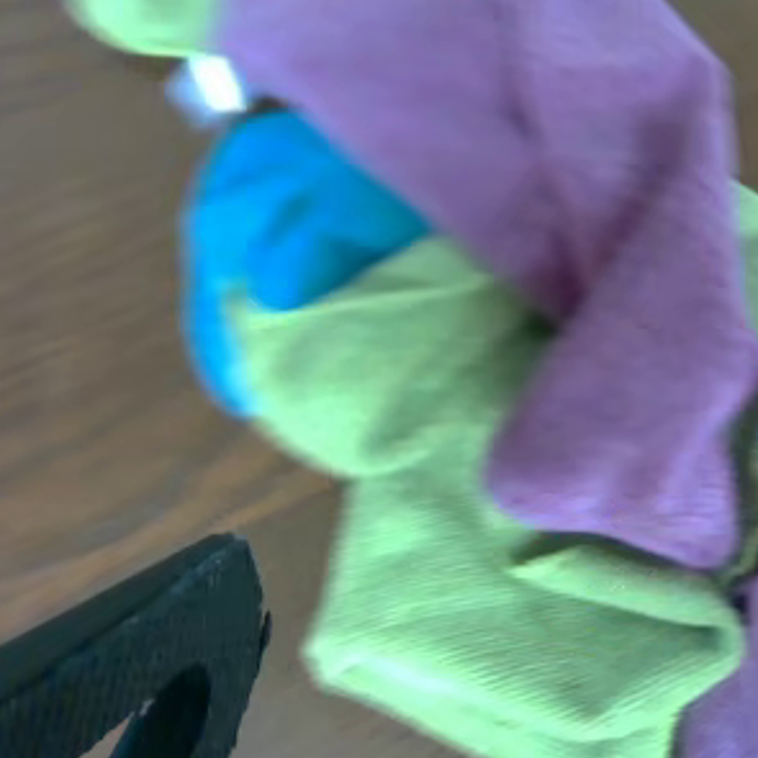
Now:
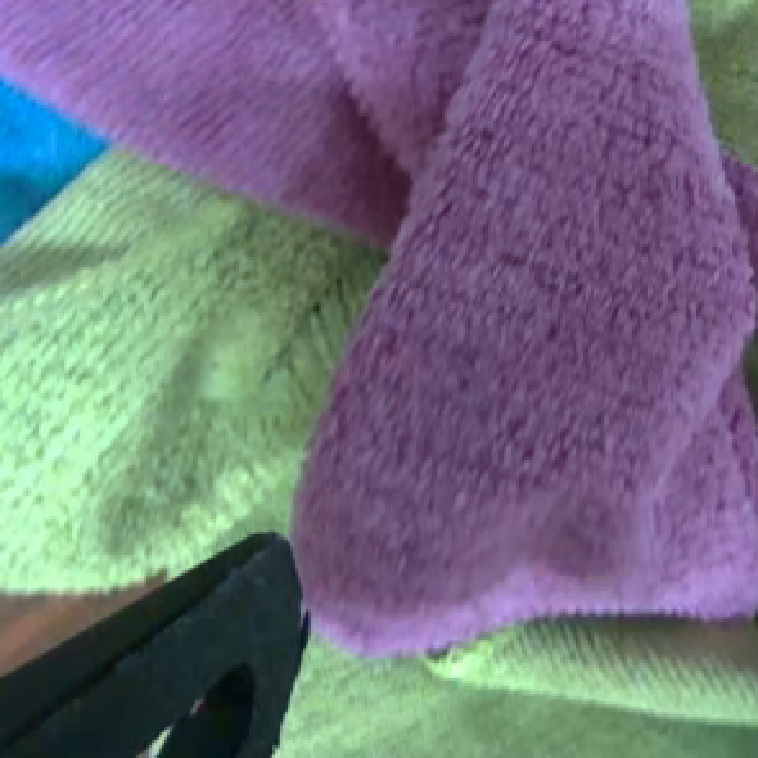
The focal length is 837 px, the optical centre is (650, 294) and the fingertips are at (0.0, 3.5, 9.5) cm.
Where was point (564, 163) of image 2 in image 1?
[674, 286]
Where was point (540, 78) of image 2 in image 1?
[668, 243]
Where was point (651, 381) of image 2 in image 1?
[697, 398]
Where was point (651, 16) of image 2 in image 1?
[722, 226]
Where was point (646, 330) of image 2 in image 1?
[700, 372]
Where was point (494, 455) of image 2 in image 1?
[616, 417]
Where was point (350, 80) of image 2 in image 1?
[565, 229]
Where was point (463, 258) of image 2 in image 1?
[619, 320]
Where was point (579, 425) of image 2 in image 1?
[659, 411]
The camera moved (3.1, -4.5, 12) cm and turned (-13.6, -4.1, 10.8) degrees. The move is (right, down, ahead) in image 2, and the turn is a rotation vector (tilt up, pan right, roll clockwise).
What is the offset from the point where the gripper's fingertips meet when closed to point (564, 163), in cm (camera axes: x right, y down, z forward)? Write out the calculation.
Same point in image 1: (674, 286)
Lens distortion: small
Corrected for the turn = (674, 286) rotated by (13.6, 4.1, -10.8) degrees = (715, 73)
Shift in x = 715 - 564 = 151 px
Pixels from centre = 715 - 650 = 65 px
Depth = (focal length · move right - pixels from centre · move ahead) / shift = (837 · 3.1 - 65 · 12) / 151 = (2594.7 - 780) / 151 = 1814.7 / 151 = 12.0 cm
Right of the camera = (x - centre x) · depth / focal length = (564 - 650) · 12.0 / 837 = -1.2 cm
Down from the camera = (y - centre y) · depth / focal length = (163 - 294) · 12.0 / 837 = -1.9 cm
Offset = (right, down, depth) - fingertips = (-1.2, -1.9, 12.0) - (0.0, 3.5, 9.5) = (-1.2, -5.4, 2.5) cm
Between the fingers? no
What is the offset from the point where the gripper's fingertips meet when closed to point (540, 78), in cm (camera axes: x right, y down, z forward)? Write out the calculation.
Same point in image 1: (668, 243)
Lens distortion: small
Corrected for the turn = (668, 243) rotated by (13.6, 4.1, -10.8) degrees = (700, 29)
Shift in x = 700 - 540 = 160 px
Pixels from centre = 700 - 650 = 50 px
Depth = (focal length · move right - pixels from centre · move ahead) / shift = (837 · 3.1 - 50 · 12) / 160 = (2594.7 - 600) / 160 = 1994.7 / 160 = 12.5 cm
Right of the camera = (x - centre x) · depth / focal length = (540 - 650) · 12.5 / 837 = -1.6 cm
Down from the camera = (y - centre y) · depth / focal length = (78 - 294) · 12.5 / 837 = -3.2 cm
Offset = (right, down, depth) - fingertips = (-1.6, -3.2, 12.5) - (0.0, 3.5, 9.5) = (-1.6, -6.7, 3.0) cm
Between the fingers? no
